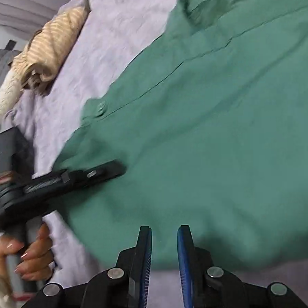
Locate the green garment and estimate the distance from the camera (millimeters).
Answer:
[269, 137], 143 millimeters

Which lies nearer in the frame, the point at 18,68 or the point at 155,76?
the point at 155,76

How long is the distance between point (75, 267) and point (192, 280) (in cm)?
36.4

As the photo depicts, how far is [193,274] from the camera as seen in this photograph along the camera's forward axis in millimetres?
75

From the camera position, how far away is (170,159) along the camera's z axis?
0.688ft

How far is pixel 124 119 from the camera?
0.28 meters

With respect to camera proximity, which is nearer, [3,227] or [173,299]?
[3,227]

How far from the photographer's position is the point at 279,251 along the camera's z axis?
0.385 ft

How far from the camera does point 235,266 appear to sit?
13.6 cm

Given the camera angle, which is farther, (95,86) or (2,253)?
(95,86)

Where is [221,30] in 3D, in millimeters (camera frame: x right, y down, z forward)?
(78, -151, 212)

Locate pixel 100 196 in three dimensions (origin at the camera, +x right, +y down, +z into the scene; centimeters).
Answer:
(-6.0, 4.7, 22.9)

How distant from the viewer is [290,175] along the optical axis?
4.82 inches

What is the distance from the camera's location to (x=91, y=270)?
30.8 centimetres

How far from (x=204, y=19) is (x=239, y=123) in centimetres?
18.6

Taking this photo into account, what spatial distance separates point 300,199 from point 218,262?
0.08m

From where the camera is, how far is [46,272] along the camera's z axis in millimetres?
174
